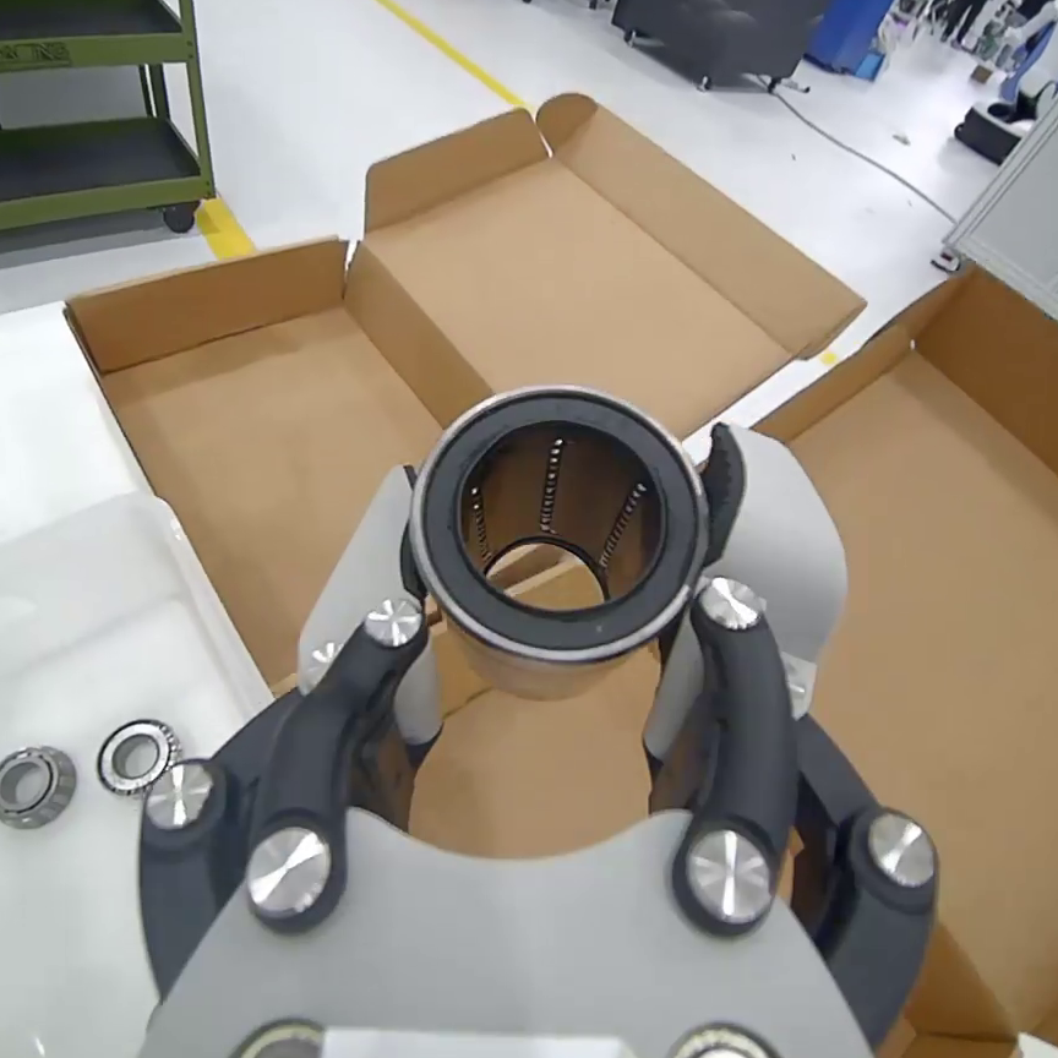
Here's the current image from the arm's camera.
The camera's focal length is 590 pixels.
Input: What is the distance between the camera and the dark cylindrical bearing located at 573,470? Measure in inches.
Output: 4.7 in.
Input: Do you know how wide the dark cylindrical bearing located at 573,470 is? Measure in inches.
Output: 1.9 in.
